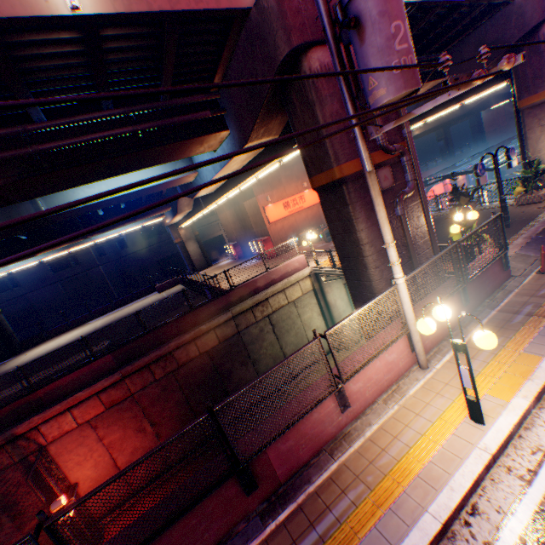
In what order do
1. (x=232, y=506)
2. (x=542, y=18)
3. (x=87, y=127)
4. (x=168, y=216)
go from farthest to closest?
1. (x=168, y=216)
2. (x=542, y=18)
3. (x=87, y=127)
4. (x=232, y=506)

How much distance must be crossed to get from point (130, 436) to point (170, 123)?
14.2 metres

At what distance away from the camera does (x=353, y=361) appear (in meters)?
6.00

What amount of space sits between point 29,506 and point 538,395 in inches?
729

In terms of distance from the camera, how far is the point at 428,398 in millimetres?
5641

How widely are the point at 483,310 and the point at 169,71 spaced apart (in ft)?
36.1

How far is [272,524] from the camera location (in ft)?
14.7

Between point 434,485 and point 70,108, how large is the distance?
1212 centimetres

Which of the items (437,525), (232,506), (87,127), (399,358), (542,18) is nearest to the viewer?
(437,525)

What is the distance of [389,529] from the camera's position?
388cm

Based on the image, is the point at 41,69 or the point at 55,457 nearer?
the point at 41,69

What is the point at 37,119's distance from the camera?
730 centimetres

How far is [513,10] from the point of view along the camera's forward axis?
40.7 feet

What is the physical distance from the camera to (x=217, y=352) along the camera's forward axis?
15.3m

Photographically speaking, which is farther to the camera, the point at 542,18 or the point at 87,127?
the point at 542,18

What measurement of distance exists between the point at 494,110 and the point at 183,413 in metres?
64.0

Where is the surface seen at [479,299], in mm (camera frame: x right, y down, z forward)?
(5929, 770, 7824)

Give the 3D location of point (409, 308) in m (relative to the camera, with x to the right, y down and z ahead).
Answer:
(3.01, 0.80, 6.01)

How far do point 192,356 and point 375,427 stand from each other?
11.2 m

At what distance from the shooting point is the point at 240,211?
28859 millimetres

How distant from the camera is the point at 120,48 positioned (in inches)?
258

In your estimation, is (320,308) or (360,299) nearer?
(360,299)

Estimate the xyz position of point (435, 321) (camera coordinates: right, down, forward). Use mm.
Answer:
(4152, 1247, 6938)
